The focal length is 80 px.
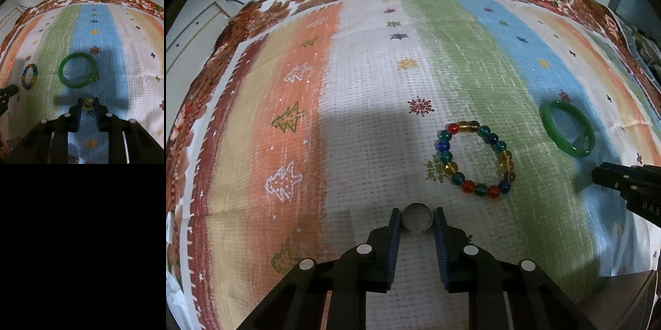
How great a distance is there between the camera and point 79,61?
0.149 meters

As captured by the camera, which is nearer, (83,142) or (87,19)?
(83,142)

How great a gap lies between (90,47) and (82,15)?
18.1 centimetres

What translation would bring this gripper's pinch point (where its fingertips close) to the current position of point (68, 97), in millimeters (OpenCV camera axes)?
(-36, -9, 3)

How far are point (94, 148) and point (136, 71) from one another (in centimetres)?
16.1

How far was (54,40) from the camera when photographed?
0.598 ft

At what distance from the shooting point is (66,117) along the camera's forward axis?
0.076 meters

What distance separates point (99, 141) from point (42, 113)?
0.384ft

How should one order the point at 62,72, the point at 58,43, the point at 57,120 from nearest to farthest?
1. the point at 57,120
2. the point at 62,72
3. the point at 58,43

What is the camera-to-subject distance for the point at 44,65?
16.3 cm

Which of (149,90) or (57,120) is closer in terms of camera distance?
(57,120)

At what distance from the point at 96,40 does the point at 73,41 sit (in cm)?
5.5

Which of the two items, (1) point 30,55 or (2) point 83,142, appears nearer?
(2) point 83,142

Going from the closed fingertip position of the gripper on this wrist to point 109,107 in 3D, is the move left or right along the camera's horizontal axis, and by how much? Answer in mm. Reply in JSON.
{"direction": "right", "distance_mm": 32}

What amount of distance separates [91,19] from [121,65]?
0.184m

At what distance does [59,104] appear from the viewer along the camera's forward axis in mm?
130

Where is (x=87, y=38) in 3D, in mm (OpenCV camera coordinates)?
(10, -104, 163)

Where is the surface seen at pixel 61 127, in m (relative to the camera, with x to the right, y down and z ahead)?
(-0.020, 0.042, 0.061)

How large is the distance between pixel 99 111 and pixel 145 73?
0.122 metres

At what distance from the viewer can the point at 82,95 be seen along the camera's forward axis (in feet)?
0.420

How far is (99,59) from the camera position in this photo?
14.2 cm

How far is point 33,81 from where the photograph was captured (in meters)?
0.154

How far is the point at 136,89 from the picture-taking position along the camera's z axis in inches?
4.39

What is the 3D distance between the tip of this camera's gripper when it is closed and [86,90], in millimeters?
23

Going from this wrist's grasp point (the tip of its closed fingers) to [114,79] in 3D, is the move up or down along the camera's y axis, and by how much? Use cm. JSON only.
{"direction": "up", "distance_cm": 4.0}

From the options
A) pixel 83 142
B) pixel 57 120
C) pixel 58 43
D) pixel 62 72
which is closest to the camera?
pixel 57 120

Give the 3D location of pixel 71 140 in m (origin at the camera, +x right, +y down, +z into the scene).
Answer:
(-0.021, 0.102, 0.108)
